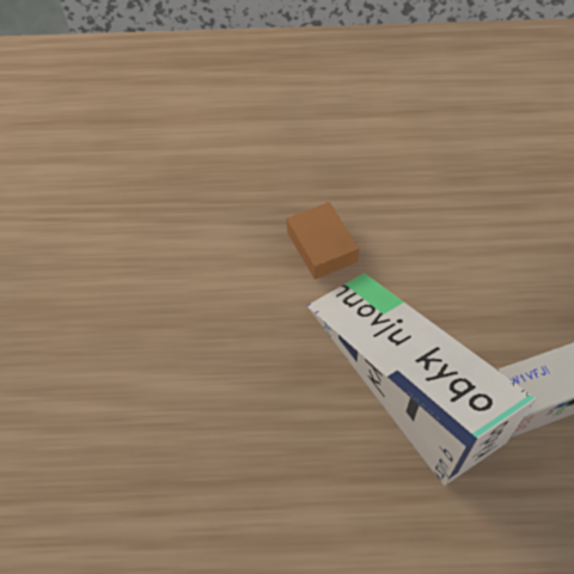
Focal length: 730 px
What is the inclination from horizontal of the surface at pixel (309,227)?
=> Roughly 0°.
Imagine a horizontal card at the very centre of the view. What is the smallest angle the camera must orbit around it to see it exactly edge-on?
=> Roughly 58°.
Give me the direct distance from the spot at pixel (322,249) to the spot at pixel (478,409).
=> Roughly 5.7 in.
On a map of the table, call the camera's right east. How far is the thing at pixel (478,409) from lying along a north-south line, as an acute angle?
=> Roughly 30°.
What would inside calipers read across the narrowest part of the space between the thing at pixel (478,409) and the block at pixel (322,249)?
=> Roughly 0.3 in.
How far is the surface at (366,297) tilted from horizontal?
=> Roughly 25°.
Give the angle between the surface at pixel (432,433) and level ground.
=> Roughly 90°.
